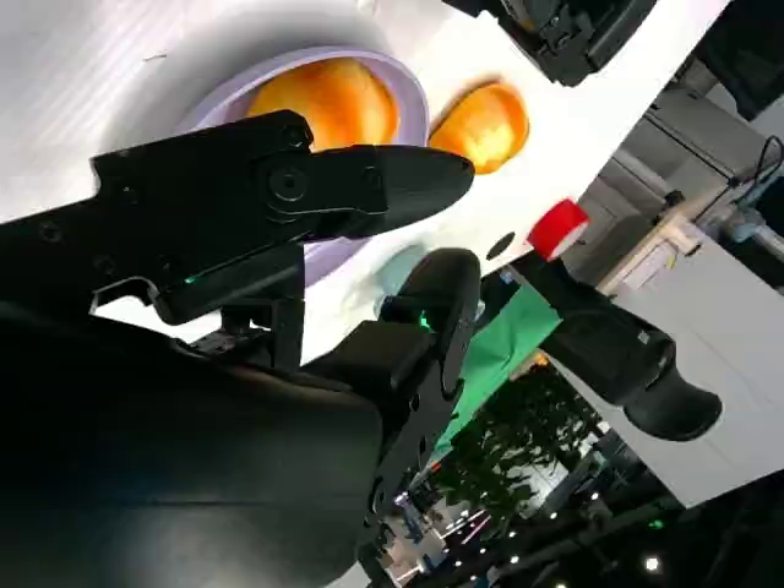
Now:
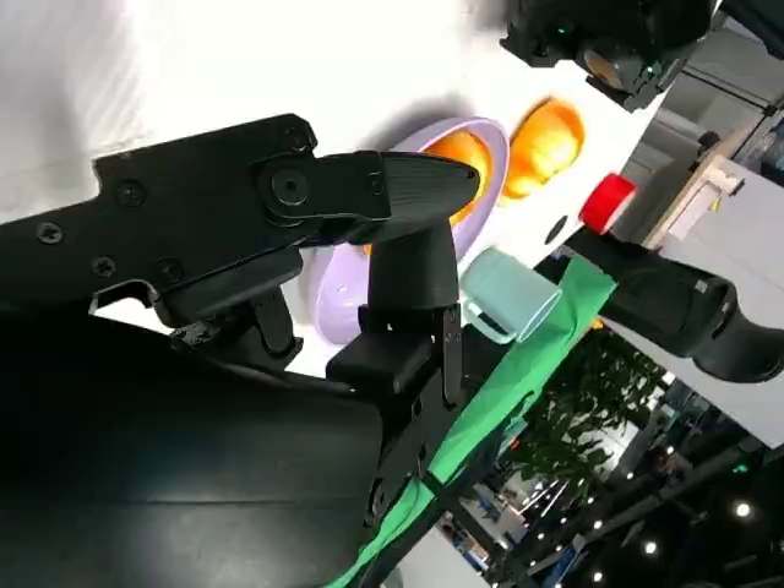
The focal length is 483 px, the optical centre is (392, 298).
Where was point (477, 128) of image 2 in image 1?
[381, 69]
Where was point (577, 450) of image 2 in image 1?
[505, 482]
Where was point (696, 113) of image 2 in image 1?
[666, 171]
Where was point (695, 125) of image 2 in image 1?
[663, 181]
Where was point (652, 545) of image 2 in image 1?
[562, 586]
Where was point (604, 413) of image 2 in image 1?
[537, 450]
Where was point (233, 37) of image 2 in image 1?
out of view
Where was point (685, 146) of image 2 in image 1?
[652, 201]
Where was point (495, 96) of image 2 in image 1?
[422, 50]
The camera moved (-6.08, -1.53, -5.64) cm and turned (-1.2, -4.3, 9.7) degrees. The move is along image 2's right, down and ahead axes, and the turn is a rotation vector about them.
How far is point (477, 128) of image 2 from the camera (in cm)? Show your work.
In image 1: (381, 69)
Lens distortion: small
Corrected for the turn = (381, 69) rotated by (1.2, 4.3, -9.7) degrees = (378, 59)
Shift in x = 378 − 477 = -99 px
Pixels from centre = 378 − 392 = -14 px
Depth = (focal length × move right − pixels from centre × move ahead) ÷ shift = (483 × (-6.08) − (-14) × (-5.64)) ÷ (-99) = (-2936.64 − 78.96) ÷ (-99) = -3015.6 ÷ (-99) = 30.5 cm
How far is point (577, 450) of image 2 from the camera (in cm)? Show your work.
In image 1: (505, 482)
Lens distortion: small
Corrected for the turn = (505, 482) rotated by (1.2, 4.3, -9.7) degrees = (572, 450)
Shift in x = 572 − 577 = -5 px, too small to triangulate
Depth by eye ≈ 415.9 cm
